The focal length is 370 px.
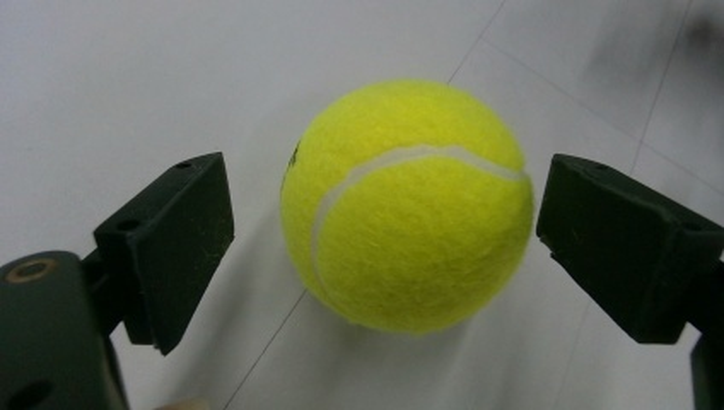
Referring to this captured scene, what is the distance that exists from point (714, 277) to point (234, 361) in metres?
0.114

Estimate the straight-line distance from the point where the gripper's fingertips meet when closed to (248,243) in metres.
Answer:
0.048

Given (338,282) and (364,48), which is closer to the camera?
(338,282)

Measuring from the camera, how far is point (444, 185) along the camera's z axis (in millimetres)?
71

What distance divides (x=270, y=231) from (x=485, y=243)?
0.249ft

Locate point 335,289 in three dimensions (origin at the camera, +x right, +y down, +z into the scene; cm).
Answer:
(-0.6, 1.8, 8.1)

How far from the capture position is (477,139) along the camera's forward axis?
76 millimetres

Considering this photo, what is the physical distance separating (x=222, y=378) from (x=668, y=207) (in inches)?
4.59

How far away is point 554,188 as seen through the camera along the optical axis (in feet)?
0.297

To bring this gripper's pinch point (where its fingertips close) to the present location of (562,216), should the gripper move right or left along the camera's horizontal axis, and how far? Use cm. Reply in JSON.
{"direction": "right", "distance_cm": 4.3}

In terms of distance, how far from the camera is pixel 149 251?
0.212 feet

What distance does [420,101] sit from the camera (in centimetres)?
8.0

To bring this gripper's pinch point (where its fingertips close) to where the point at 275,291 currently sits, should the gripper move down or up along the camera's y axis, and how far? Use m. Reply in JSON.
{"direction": "down", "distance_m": 0.032}

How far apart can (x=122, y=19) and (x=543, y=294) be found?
193mm

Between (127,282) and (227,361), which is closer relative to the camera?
(127,282)

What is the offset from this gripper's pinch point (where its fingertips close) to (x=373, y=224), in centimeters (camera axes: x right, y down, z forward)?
(-0.3, 0.8, -3.6)

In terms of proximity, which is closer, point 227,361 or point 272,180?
point 227,361

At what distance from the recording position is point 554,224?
9.1 centimetres

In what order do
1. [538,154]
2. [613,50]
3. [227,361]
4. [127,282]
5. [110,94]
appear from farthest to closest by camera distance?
1. [613,50]
2. [538,154]
3. [110,94]
4. [227,361]
5. [127,282]

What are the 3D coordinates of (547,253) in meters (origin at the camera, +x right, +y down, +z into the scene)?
(0.073, 0.019, 0.146)

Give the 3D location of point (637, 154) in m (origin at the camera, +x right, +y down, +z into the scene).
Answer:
(0.131, -0.024, 0.175)

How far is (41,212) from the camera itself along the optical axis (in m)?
0.113

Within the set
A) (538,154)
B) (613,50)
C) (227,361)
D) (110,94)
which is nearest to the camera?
(227,361)

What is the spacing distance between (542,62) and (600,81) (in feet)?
0.108

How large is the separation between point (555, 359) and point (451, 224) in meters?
0.094

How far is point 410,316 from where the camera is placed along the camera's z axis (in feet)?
0.262

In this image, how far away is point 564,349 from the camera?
0.133 meters
